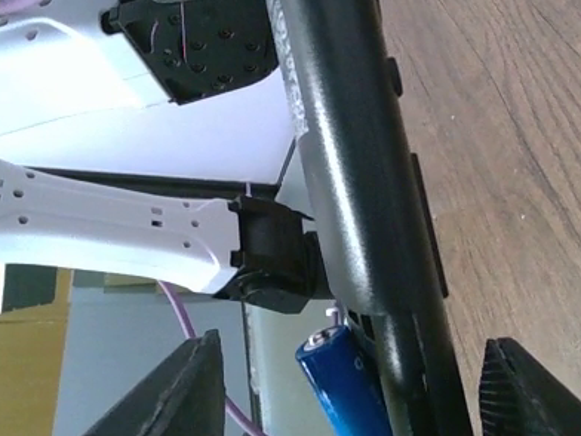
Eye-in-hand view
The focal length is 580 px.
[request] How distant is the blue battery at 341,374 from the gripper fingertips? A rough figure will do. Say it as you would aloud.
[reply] eight millimetres
